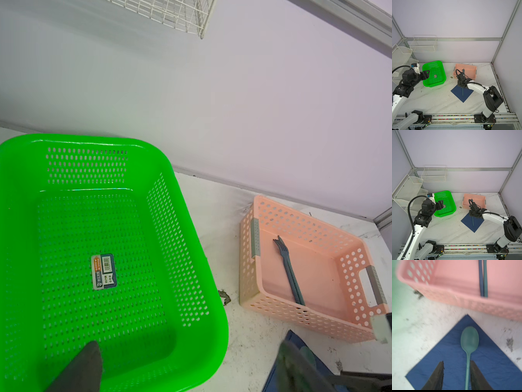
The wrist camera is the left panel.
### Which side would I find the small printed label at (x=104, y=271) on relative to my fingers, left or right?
left

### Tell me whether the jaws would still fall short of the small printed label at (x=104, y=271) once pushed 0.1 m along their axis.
Yes

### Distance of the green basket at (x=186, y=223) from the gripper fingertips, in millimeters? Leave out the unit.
319

